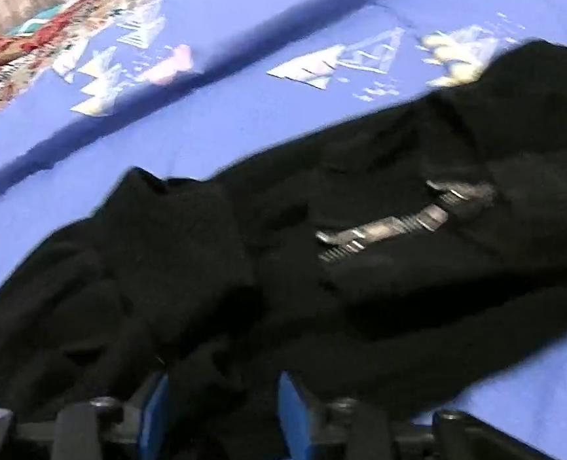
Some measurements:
Find the distance between point (149, 120) and the camera. (in millimeters) Digits only.
Answer:
584
Checking: how far is point (195, 216) from my camera right now in millimeters? Digits only.
Answer:
218
What's the z-distance of point (107, 45) from the camera in millimeters? Digits only.
Answer:
651
Does the gap between the lens and point (461, 184) exceed 500 mm?
Answer:
No
how far is point (149, 120) from point (461, 184) in real life
(in millimeters) Digits only.
Answer:
458
